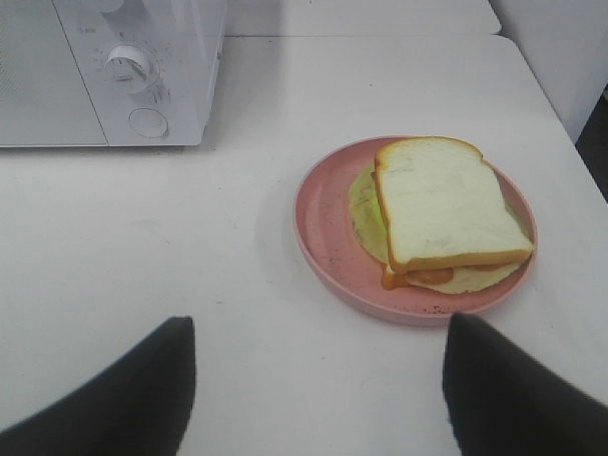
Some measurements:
**Check the distance from my fingertips to the sandwich at <447, 210>. Measure in cm. A rough figure will do.**
31 cm

**Should the end effector go left or right so it's aligned with the round pink plate at <331, 235>?**
right

